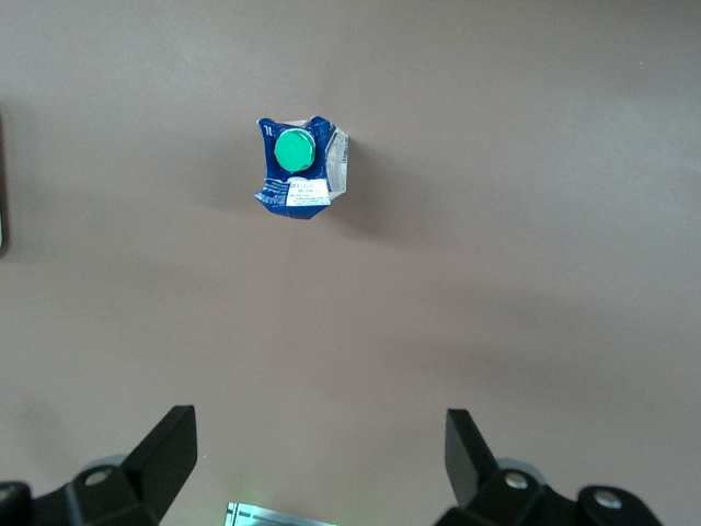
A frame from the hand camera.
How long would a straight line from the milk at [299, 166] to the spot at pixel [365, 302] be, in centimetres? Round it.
My estimate is 28 cm.
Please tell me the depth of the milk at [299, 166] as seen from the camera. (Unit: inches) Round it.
Roughly 13 in from the viewpoint.
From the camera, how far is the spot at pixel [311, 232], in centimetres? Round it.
Depth: 55 cm.
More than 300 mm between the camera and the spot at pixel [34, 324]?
yes
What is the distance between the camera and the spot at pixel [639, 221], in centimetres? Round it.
Close to 53 cm.
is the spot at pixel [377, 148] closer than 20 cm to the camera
no
